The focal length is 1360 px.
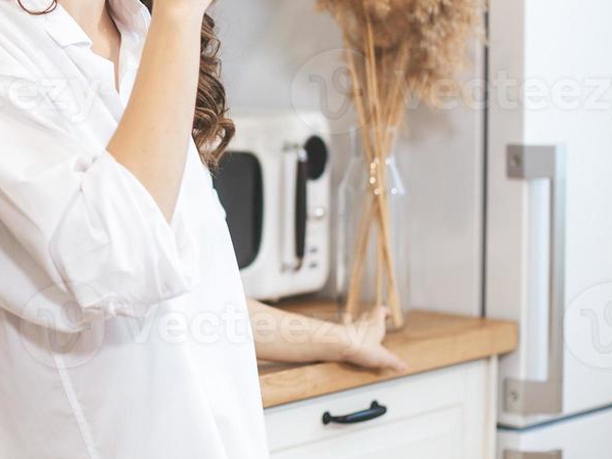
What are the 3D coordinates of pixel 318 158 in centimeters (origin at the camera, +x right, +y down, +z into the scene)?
(2, -11, 220)

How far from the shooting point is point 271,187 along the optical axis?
2.14 metres

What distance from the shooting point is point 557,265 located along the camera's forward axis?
2128mm

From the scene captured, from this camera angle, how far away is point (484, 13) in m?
2.12

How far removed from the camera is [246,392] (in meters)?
1.44

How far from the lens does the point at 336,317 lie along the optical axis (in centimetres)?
211

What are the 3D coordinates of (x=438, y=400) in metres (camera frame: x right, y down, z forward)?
(0.19, 0.25, 2.05)

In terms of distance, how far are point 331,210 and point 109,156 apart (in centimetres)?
110

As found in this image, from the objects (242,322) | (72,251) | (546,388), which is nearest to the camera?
(72,251)

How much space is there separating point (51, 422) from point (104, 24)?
1.47ft

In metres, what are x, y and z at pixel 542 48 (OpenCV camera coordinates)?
(0.35, -0.27, 2.10)

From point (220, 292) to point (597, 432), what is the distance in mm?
1019

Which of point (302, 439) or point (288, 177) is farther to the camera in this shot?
point (288, 177)

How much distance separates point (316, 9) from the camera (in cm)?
209

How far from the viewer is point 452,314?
222 centimetres

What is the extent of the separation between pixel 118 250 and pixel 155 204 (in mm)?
61

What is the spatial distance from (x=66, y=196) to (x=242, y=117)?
3.18 feet

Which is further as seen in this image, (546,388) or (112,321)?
(546,388)

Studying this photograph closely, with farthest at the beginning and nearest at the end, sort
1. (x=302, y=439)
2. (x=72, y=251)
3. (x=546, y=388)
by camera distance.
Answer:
1. (x=546, y=388)
2. (x=302, y=439)
3. (x=72, y=251)

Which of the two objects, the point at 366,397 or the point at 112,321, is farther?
the point at 366,397

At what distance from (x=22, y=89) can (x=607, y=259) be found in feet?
4.14

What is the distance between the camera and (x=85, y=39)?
1.31 metres

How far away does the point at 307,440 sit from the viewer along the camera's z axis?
6.01 feet
